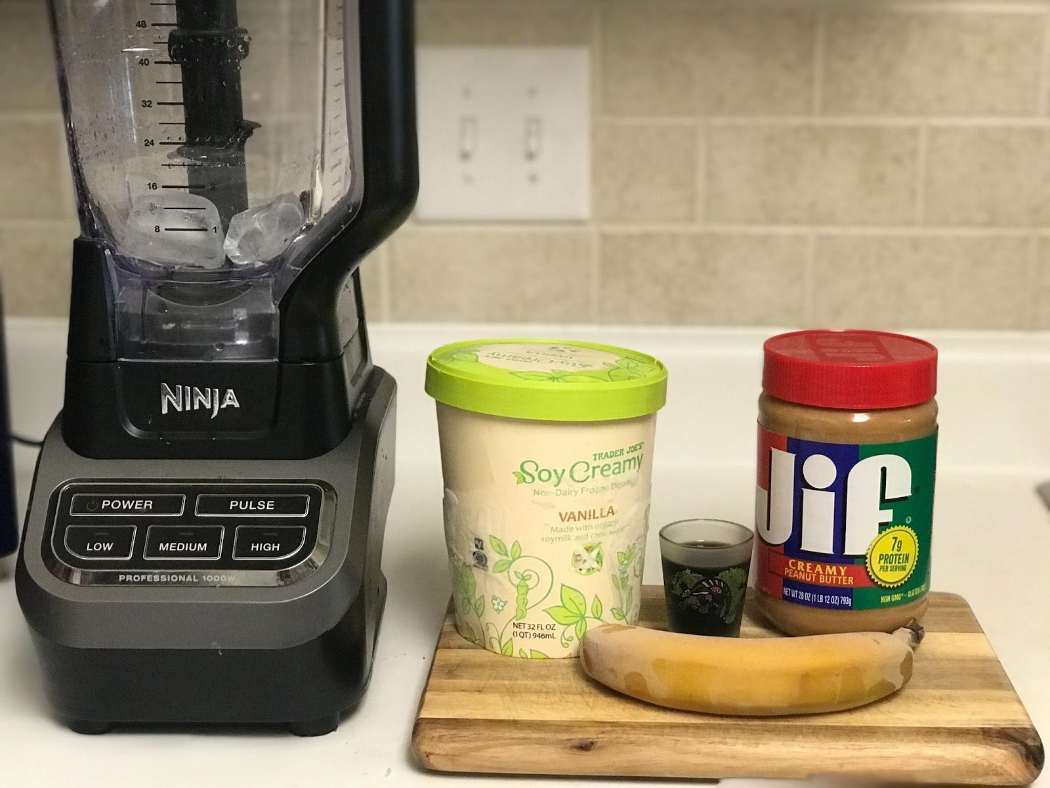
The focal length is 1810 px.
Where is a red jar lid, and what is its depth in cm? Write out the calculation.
Position in the image: (850, 369)
Endpoints: (766, 367), (934, 373)
Apparent span = sqrt((934 - 766)^2 + (373 - 367)^2) = 168 px
True span ≈ 8.2 cm
Distance = focal length * true span / apparent span = 1810 * 8.2 / 168 = 88.3 cm
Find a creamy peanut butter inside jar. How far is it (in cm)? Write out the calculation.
Position in the image: (844, 481)
Endpoints: (838, 632), (853, 331)
Apparent span = sqrt((853 - 838)^2 + (632 - 331)^2) = 301 px
True span ≈ 14.7 cm
Distance = focal length * true span / apparent span = 1810 * 14.7 / 301 = 88.4 cm
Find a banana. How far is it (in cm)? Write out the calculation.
Position in the image: (750, 670)
Endpoints: (583, 667), (911, 670)
Apparent span = sqrt((911 - 583)^2 + (670 - 667)^2) = 328 px
True span ≈ 15.2 cm
Distance = focal length * true span / apparent span = 1810 * 15.2 / 328 = 83.9 cm
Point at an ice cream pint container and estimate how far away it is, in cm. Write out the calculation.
Position in the image: (543, 488)
Endpoints: (543, 658), (546, 343)
Apparent span = sqrt((546 - 543)^2 + (658 - 343)^2) = 315 px
True span ≈ 15.4 cm
Distance = focal length * true span / apparent span = 1810 * 15.4 / 315 = 88.5 cm
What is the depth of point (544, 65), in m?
1.270
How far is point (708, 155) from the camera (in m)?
1.287
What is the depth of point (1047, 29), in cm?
124.4
